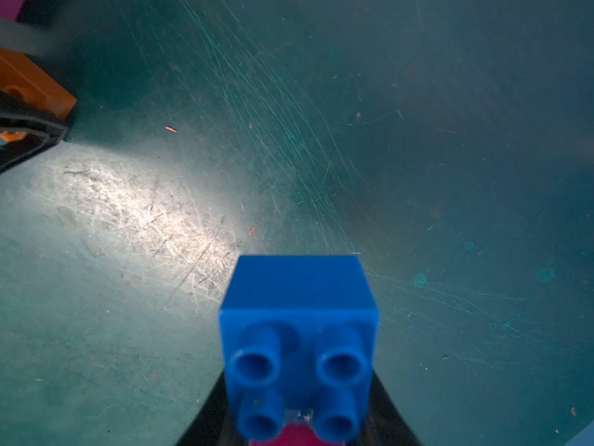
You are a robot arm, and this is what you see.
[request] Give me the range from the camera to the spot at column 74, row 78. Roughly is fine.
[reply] around 13 cm
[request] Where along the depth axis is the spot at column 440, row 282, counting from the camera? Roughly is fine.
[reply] around 21 cm
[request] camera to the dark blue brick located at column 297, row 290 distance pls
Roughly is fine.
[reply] around 7 cm
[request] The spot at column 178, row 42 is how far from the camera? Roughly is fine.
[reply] around 13 cm
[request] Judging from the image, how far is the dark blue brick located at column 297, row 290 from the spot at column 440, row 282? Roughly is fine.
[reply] around 19 cm
